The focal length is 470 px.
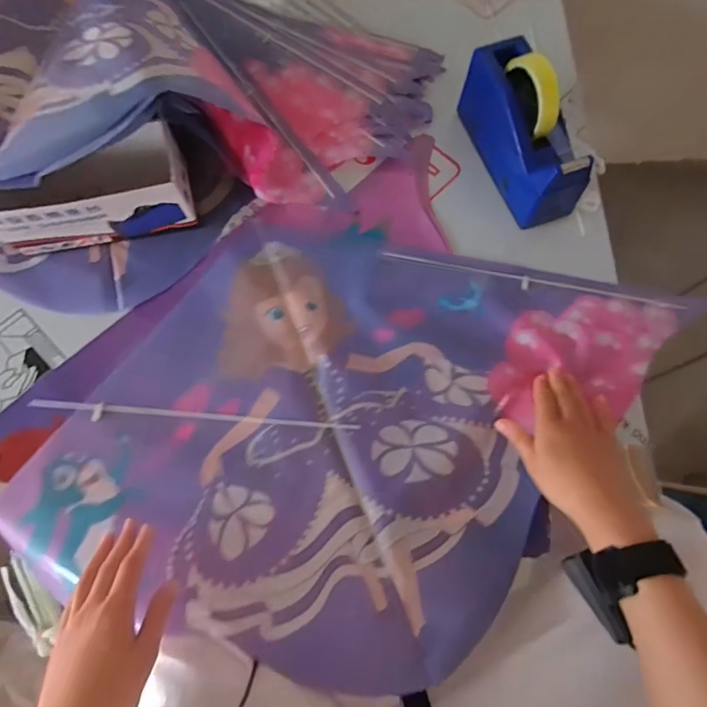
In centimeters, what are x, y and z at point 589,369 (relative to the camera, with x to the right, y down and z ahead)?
(26.7, 1.8, 52.8)

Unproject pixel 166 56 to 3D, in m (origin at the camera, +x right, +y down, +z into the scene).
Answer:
(-0.194, -0.309, 0.486)

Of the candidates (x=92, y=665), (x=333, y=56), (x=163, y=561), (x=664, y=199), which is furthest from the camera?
(x=664, y=199)

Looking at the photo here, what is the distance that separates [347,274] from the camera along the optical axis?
22.27 inches

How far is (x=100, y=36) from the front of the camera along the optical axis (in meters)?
0.504

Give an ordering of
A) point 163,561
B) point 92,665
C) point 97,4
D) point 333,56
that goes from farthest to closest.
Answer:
point 333,56 → point 97,4 → point 163,561 → point 92,665

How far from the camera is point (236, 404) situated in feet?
1.672

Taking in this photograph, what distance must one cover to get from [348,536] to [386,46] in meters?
0.641

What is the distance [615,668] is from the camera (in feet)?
1.218

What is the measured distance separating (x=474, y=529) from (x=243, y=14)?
0.724 meters

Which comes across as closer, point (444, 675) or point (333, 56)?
point (444, 675)

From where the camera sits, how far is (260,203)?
58.5cm

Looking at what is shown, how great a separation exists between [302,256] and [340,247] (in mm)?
49

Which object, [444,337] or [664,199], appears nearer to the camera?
[444,337]

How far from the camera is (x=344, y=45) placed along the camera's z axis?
2.110ft

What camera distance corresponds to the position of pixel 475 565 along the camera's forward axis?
0.457 m

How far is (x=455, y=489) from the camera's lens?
0.480 m

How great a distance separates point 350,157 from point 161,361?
348 millimetres

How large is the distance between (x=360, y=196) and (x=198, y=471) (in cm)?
38.3

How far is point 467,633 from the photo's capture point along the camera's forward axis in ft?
1.419

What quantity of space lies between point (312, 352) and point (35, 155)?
318 mm

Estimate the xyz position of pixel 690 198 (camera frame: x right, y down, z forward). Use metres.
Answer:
(0.926, -0.425, 1.284)

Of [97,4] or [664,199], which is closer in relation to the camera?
[97,4]
